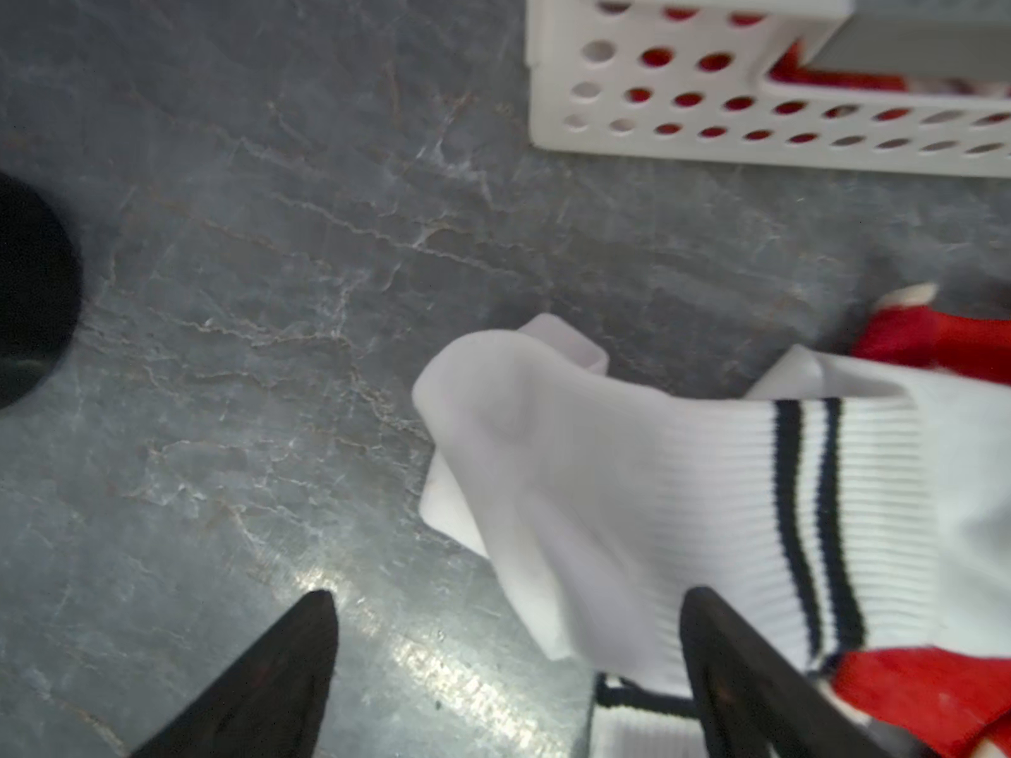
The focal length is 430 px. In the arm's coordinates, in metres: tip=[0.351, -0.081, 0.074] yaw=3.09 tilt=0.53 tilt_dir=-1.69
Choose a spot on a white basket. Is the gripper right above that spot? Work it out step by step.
White basket: pixel (584, 112)
Spot straight below the gripper: (495, 566)
Offset right in the picture ≈ 0.029 m
Offset up in the picture ≈ 0.129 m
Picture right, in the arm's axes = (cos(yaw), sin(yaw)) = (cos(3.09), sin(3.09)) = (-0.999, 0.052)
Picture up, in the arm's axes = (-sin(yaw), cos(yaw)) = (-0.052, -0.999)
Move = offset right × picture right + offset up × picture up = 0.029 × (-0.999, 0.052) + 0.129 × (-0.052, -0.999) = (-0.036, -0.127) m
Target = tip + move = (0.351, -0.081) + (-0.036, -0.127) = (0.315, -0.208) m
Distance to move = √((-0.036)² + (-0.127)²) = 0.132 m
Lined up (within 0.02 m)? 0.132 ≥ 0.02, so no
